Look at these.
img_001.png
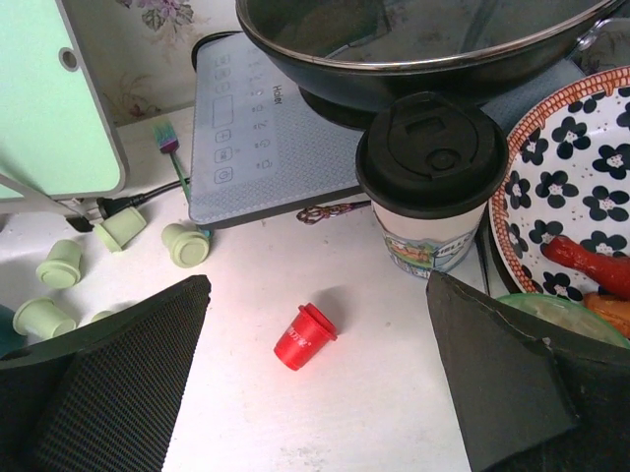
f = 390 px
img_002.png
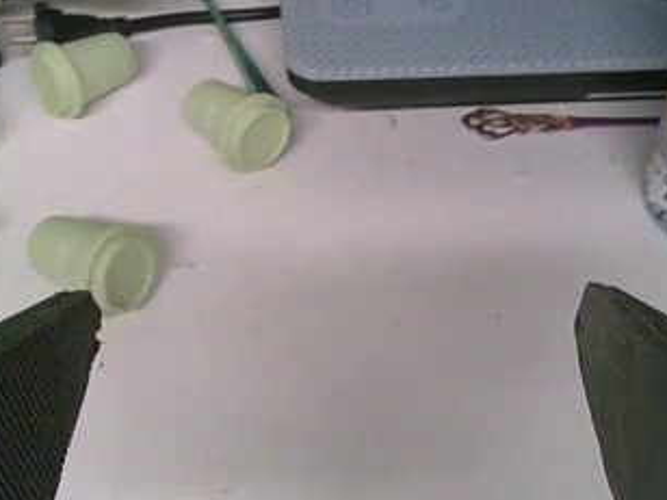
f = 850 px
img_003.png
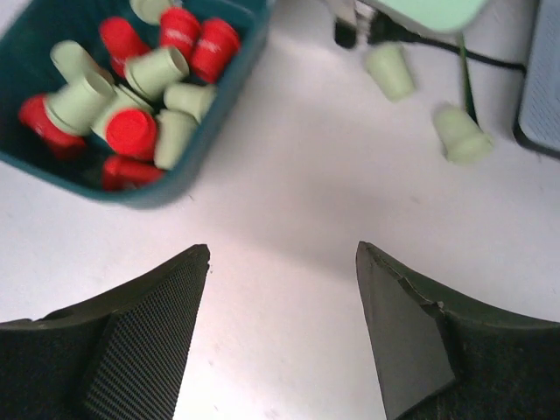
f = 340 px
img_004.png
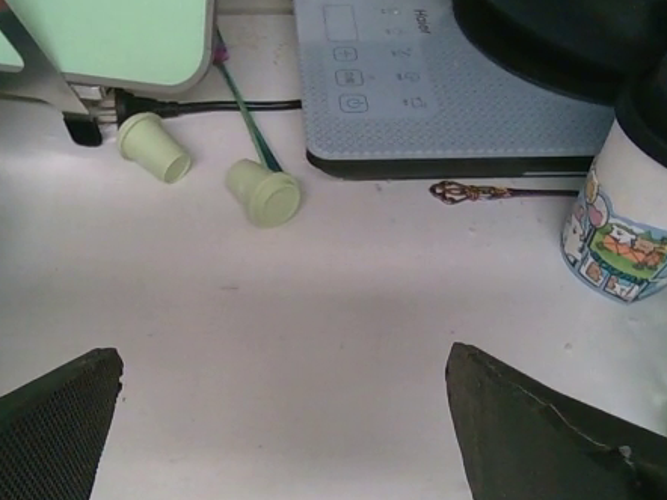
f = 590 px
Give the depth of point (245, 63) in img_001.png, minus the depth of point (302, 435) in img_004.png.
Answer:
14.3 centimeters.
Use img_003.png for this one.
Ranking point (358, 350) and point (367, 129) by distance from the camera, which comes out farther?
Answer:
Point (367, 129).
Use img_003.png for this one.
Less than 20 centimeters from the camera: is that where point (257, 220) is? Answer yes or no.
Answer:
No.
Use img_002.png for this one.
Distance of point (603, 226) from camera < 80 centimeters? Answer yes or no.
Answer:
Yes.
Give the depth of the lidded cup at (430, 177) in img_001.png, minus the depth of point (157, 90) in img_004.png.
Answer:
-17.4 centimeters.
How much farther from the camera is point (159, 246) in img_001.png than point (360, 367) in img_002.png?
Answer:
5.9 centimeters.
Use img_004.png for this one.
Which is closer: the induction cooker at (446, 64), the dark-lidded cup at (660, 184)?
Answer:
The dark-lidded cup.
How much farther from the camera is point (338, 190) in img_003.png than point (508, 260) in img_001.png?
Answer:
4.9 centimeters.
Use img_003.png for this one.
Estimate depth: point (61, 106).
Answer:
Approx. 24.3 centimeters.
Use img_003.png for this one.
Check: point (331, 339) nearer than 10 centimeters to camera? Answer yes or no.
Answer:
No.
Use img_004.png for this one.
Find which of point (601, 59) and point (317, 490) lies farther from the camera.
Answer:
Point (601, 59).
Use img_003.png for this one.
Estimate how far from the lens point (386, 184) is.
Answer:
Approx. 28.9 centimeters.
